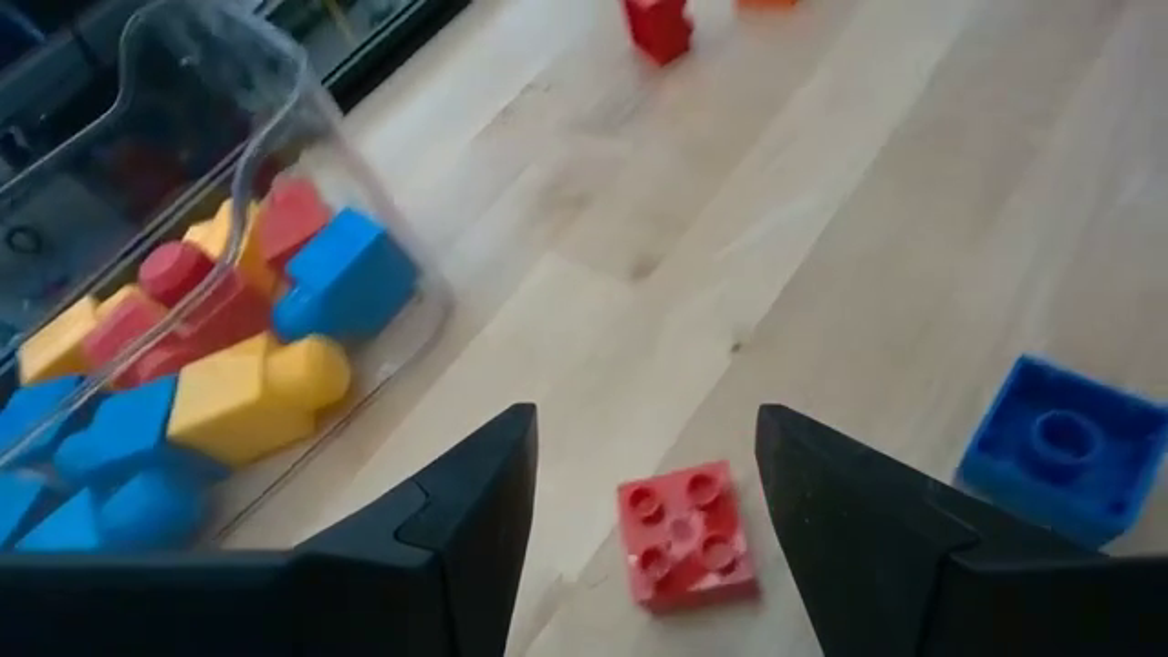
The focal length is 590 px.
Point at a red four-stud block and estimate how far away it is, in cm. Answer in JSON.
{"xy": [685, 535], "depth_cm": 15.6}
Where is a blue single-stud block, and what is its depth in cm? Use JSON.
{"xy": [1063, 444], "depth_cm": 14.2}
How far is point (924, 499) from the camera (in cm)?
6.8
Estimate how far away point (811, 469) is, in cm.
8.2
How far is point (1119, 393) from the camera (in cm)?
13.7
